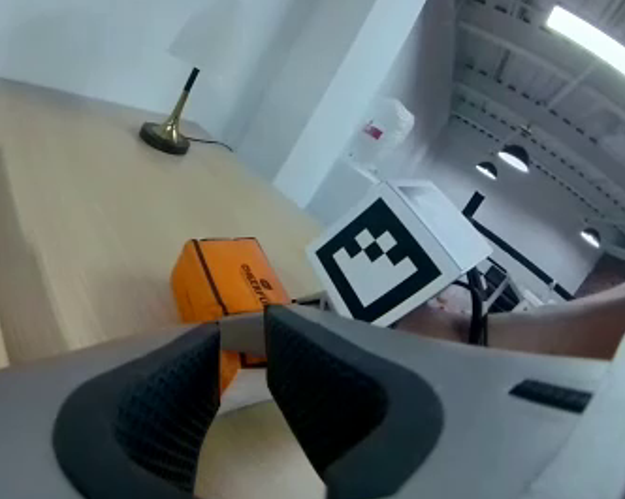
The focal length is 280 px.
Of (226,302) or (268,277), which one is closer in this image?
(226,302)

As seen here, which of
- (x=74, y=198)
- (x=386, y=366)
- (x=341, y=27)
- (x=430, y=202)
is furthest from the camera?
(x=341, y=27)

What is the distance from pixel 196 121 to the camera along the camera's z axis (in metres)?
0.899

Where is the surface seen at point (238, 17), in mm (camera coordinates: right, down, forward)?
(-135, -482, 452)

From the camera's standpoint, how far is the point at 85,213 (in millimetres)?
281

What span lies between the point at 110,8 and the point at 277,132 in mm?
814

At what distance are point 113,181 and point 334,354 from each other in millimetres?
437

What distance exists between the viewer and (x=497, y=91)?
12.840ft

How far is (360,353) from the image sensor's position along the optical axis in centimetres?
8.6

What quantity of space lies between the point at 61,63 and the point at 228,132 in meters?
0.723

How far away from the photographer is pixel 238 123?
1085 millimetres

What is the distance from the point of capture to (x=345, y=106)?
48.79 inches

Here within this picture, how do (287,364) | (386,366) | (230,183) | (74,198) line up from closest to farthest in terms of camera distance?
1. (386,366)
2. (287,364)
3. (74,198)
4. (230,183)

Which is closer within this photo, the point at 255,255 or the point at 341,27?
the point at 255,255

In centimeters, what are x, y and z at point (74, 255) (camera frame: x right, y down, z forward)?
(-24.3, 2.0, 23.5)

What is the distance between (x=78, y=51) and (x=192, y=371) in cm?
78.8

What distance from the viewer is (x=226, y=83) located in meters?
0.883

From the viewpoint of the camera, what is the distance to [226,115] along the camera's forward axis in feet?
3.283

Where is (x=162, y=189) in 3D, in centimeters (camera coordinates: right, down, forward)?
(-25.7, -9.7, 43.8)

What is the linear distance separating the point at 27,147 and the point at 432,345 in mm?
518

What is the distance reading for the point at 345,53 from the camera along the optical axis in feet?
3.201

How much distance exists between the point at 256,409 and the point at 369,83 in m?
1.436

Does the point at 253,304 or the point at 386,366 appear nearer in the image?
the point at 386,366
